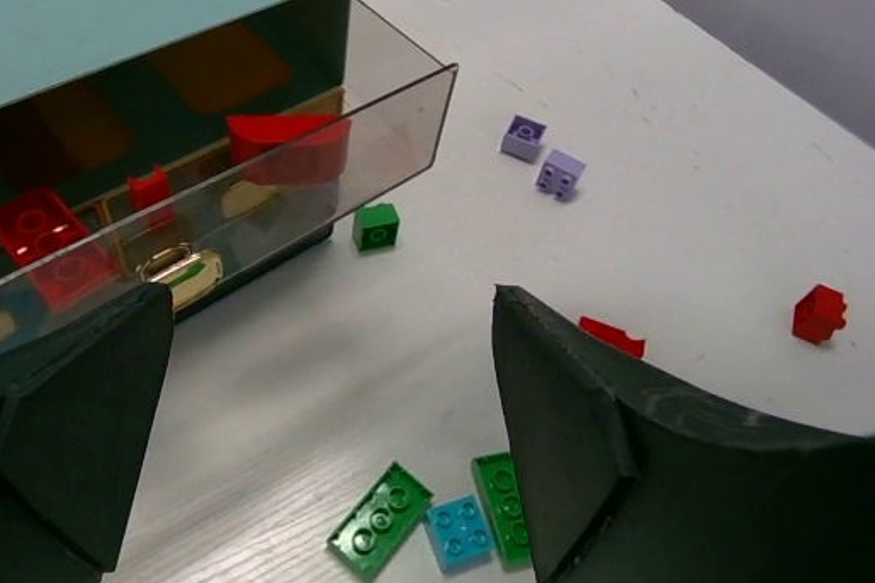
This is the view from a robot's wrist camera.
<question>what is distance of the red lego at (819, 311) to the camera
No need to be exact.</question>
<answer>approximately 49 centimetres</answer>
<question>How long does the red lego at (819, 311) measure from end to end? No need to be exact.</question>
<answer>approximately 4 centimetres</answer>
